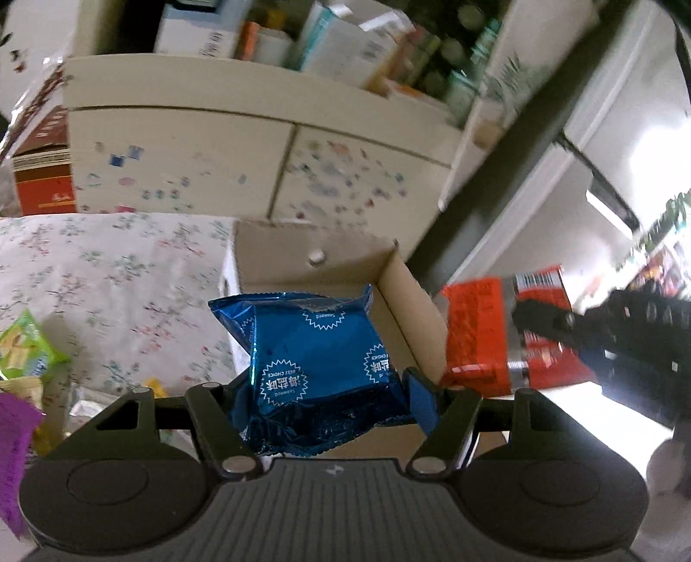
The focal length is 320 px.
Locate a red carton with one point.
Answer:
[41, 182]

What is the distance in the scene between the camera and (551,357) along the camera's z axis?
0.129m

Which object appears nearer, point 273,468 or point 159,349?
point 273,468

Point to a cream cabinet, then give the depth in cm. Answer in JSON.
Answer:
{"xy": [258, 172], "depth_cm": 34.4}

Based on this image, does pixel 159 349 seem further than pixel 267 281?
No

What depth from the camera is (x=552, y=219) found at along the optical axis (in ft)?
1.319

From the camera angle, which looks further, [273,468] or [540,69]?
[540,69]

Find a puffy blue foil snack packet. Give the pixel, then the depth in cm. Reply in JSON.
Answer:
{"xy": [315, 368], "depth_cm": 11.8}

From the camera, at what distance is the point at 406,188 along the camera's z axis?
421 mm

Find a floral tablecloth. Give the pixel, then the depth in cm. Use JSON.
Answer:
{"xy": [108, 281], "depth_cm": 26.0}

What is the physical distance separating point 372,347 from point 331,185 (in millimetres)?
306

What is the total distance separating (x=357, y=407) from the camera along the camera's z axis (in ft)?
0.383

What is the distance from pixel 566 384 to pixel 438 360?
0.180m

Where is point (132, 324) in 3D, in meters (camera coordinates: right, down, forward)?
(-0.182, 0.025, 0.246)

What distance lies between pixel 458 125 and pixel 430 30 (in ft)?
0.473

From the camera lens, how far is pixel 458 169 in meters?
0.369

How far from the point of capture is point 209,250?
1.097 ft

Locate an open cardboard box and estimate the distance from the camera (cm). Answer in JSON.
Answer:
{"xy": [302, 263], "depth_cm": 31.7}

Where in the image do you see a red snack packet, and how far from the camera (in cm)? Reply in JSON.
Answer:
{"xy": [475, 333], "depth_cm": 16.2}

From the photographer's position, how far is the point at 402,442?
0.264 m

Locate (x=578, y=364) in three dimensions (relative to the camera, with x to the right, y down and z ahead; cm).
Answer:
(11.8, 3.3, 12.1)

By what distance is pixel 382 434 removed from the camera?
10.34 inches

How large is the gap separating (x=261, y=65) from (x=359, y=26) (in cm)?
10.3
